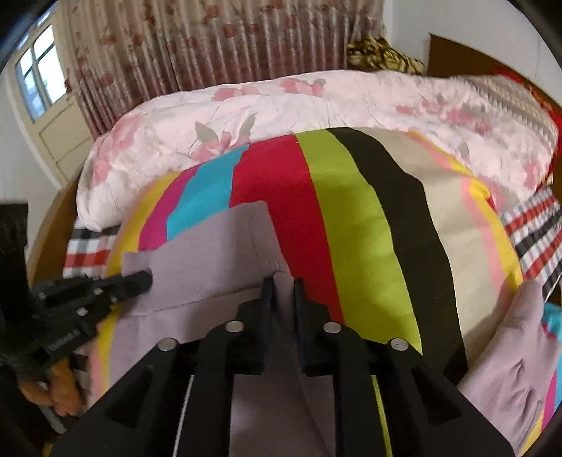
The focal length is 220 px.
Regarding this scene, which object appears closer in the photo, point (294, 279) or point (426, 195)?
point (294, 279)

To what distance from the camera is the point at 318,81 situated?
2.030ft

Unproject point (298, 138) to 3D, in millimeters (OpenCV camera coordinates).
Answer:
(20, -110, 236)

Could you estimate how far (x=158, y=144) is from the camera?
40.3cm

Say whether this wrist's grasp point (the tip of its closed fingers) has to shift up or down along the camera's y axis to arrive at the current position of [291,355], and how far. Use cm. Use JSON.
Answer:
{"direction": "down", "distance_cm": 2.7}

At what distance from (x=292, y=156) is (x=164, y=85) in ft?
5.074

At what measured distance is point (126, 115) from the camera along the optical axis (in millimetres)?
507

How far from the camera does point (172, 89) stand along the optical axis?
113.6cm

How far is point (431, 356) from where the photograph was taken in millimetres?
92

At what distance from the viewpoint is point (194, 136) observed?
395 millimetres

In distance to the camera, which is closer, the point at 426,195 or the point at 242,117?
the point at 426,195

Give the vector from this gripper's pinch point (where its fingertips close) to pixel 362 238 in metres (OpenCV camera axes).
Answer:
(0.051, -0.033, 0.005)

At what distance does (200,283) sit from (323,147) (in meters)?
0.169

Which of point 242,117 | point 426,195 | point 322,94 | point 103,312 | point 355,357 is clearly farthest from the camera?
point 322,94

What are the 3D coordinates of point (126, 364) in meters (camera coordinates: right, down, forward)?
(-0.115, 0.098, 0.108)

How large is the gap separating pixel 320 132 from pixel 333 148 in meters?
0.058

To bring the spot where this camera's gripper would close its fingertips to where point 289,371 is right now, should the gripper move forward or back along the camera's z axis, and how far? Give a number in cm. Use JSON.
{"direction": "back", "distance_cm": 3.3}

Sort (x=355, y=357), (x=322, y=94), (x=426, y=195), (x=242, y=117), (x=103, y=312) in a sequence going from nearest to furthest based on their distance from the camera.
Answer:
(x=355, y=357)
(x=103, y=312)
(x=426, y=195)
(x=242, y=117)
(x=322, y=94)

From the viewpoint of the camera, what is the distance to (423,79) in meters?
0.676

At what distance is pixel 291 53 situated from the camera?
44.81 inches

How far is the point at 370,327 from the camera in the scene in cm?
10.6

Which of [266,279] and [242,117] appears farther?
[242,117]

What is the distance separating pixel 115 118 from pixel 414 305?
1.899 meters

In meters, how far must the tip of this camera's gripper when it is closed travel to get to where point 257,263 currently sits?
0.024

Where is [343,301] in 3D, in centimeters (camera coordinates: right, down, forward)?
(3.5, 3.9, 11.6)

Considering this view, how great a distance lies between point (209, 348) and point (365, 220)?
0.397ft

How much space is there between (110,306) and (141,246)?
0.249 ft
